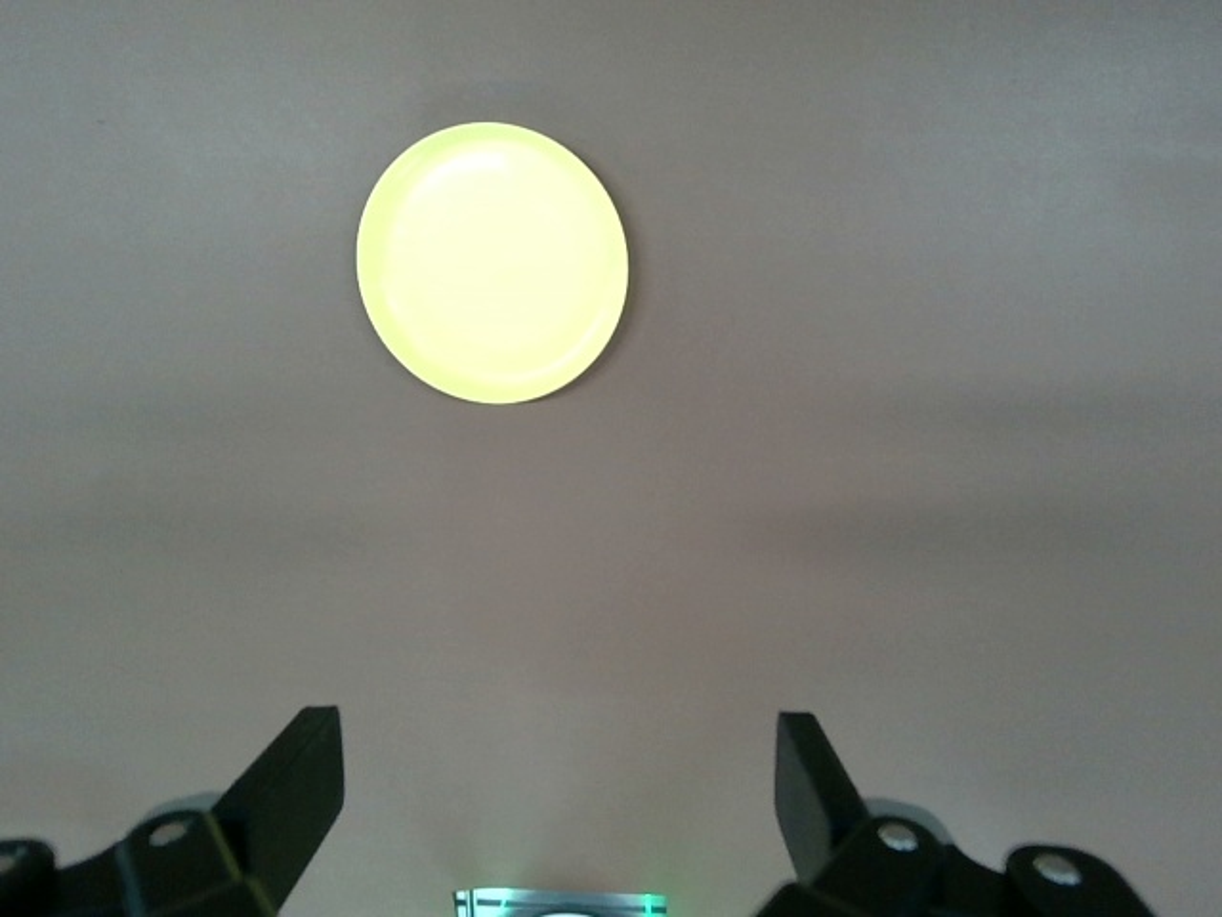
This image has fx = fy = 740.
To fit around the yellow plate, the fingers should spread 18.4 centimeters.
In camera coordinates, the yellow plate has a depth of 50.8 centimeters.
